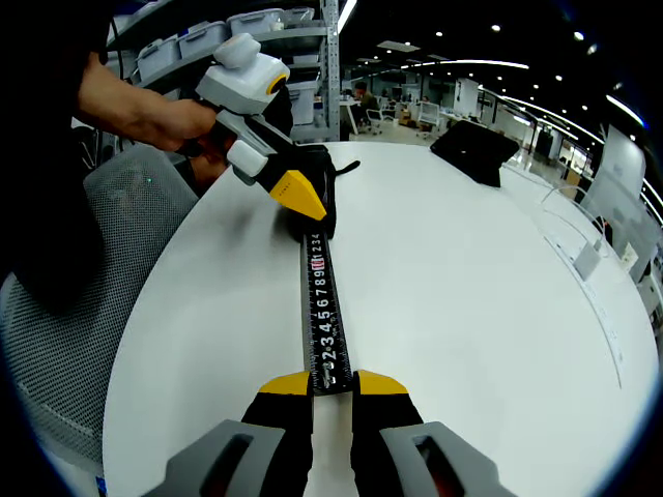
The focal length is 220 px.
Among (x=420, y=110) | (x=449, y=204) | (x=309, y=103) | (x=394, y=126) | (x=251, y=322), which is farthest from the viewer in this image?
(x=394, y=126)

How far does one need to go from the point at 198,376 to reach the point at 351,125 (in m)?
3.893

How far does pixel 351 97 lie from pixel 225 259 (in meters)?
4.236

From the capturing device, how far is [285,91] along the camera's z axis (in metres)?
0.735

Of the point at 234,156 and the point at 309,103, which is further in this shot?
the point at 309,103

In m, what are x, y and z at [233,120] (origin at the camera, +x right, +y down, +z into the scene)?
(-0.085, -0.123, 0.144)

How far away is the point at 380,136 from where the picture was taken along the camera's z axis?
323.6cm

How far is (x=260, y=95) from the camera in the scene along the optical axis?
142 millimetres

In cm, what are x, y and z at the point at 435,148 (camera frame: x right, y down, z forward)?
(27.4, -31.1, 48.4)

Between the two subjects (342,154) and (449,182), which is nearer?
(449,182)

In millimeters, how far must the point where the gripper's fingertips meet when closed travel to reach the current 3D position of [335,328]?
23

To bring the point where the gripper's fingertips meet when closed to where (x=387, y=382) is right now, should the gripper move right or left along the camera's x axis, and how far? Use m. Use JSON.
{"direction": "right", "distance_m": 0.021}

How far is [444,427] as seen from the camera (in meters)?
0.049

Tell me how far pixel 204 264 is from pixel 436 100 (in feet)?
19.235

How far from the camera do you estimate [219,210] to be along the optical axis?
27.7cm

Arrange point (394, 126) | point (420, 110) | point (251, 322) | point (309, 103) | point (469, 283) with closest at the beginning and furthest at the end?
point (251, 322), point (469, 283), point (309, 103), point (420, 110), point (394, 126)

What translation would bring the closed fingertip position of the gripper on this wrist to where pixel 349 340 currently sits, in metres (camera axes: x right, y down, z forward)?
(0.007, -0.010, 0.019)

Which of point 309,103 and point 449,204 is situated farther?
point 309,103

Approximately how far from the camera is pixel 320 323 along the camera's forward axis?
134 millimetres

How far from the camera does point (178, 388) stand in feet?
0.357

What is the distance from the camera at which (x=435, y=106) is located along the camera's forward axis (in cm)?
312.9

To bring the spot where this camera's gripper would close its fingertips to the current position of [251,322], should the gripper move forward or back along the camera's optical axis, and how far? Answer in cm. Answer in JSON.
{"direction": "forward", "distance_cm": 2.7}

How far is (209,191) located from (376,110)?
4.160 m

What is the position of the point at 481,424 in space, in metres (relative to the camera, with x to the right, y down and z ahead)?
(0.097, 0.105, 0.091)

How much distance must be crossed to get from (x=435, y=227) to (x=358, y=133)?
3.945m

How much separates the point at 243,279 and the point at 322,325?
0.093 metres

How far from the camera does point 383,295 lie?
171 millimetres
